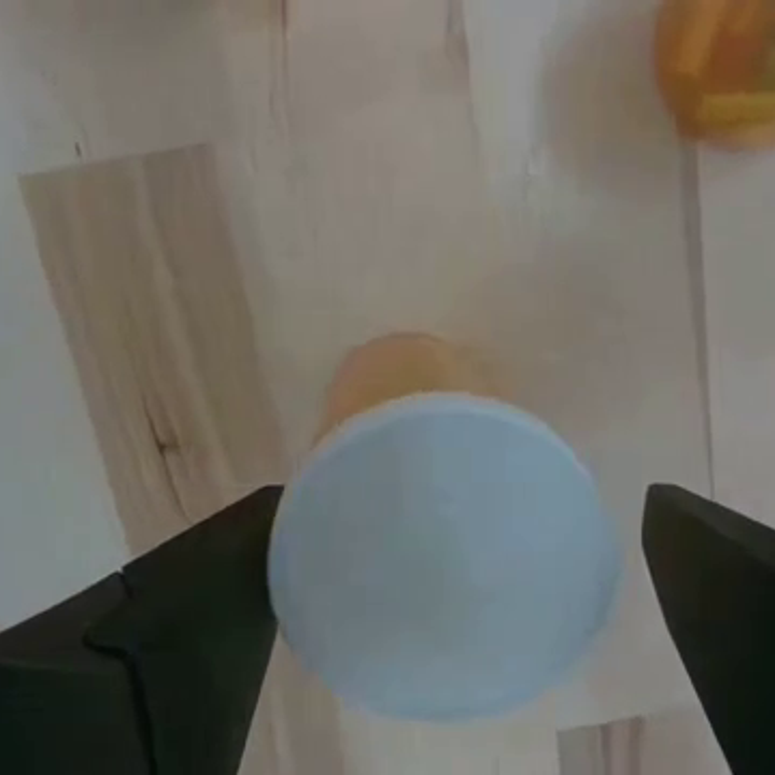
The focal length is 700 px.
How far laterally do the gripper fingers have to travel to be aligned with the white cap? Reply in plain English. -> The side offset from the fingertips to the white cap works out to 0.6 centimetres to the left.
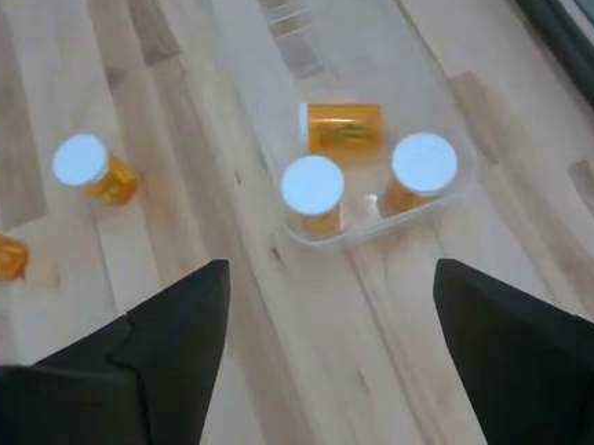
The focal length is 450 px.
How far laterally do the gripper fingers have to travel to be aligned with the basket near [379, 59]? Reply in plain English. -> The side offset from the fingertips to the basket near [379, 59] works out to 7.3 centimetres to the right.
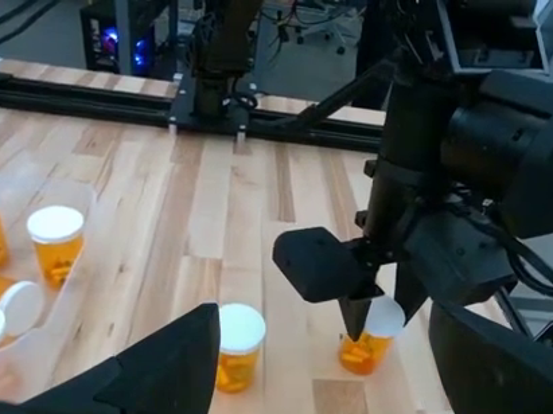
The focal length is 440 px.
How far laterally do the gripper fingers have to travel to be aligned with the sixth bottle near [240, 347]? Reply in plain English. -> The side offset from the fingertips to the sixth bottle near [240, 347] works out to 4.7 centimetres to the left.
